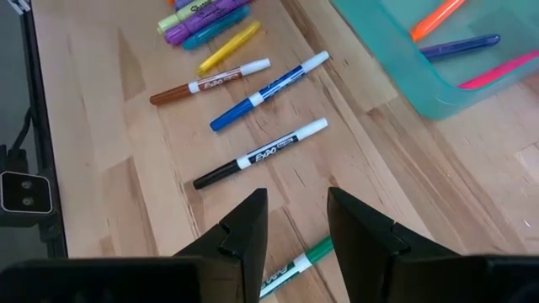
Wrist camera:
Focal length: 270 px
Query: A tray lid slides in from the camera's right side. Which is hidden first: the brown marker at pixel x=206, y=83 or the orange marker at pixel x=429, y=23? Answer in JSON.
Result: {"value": "the orange marker"}
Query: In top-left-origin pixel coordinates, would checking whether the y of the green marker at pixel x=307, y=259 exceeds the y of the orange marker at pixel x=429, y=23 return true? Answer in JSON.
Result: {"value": "yes"}
